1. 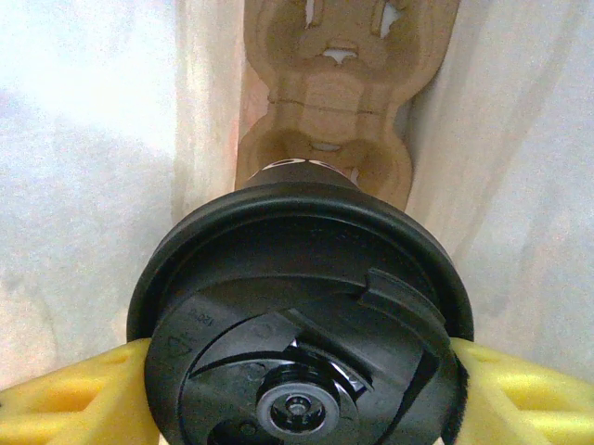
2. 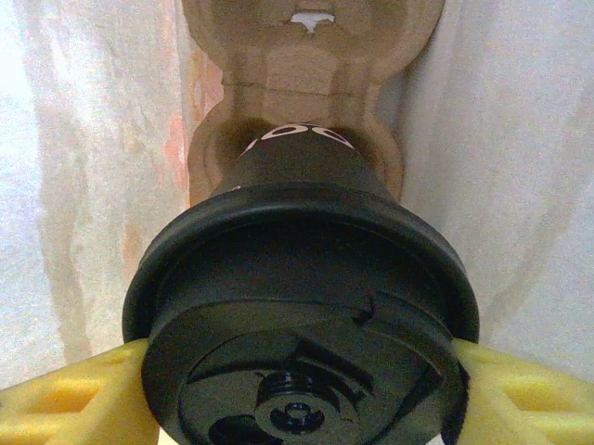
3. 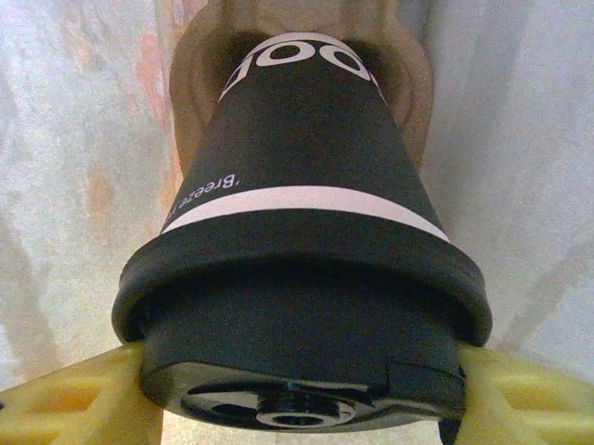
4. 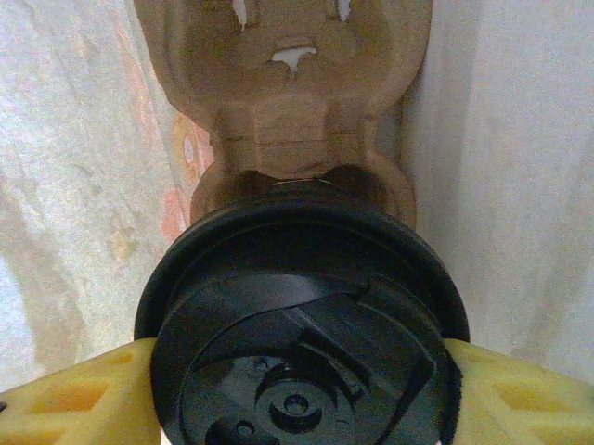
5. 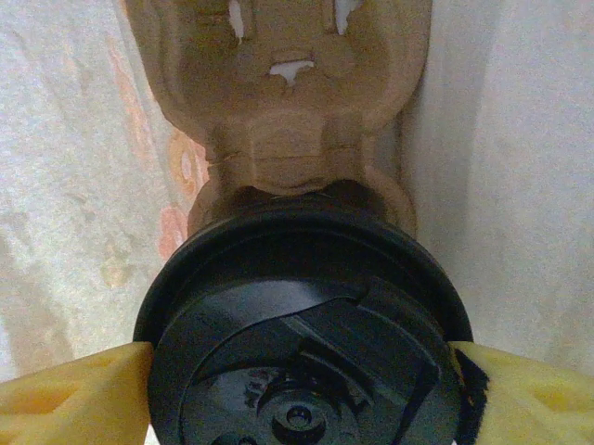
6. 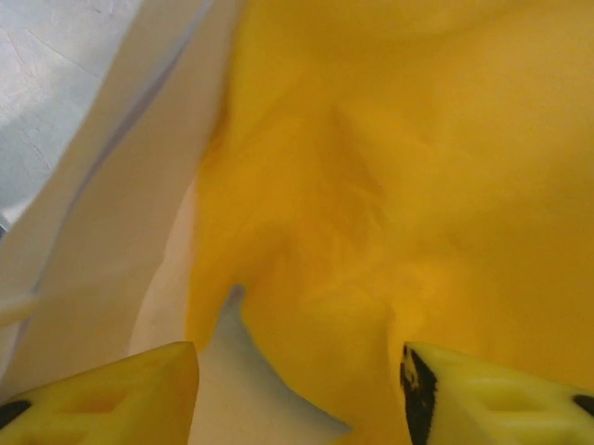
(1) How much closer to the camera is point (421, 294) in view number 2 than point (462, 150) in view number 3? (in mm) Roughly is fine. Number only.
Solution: 117
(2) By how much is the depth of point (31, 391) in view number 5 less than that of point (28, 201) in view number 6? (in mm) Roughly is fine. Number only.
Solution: 274
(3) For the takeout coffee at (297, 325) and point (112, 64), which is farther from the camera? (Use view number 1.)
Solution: point (112, 64)
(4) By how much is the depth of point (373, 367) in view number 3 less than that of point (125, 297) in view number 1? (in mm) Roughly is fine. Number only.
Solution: 267
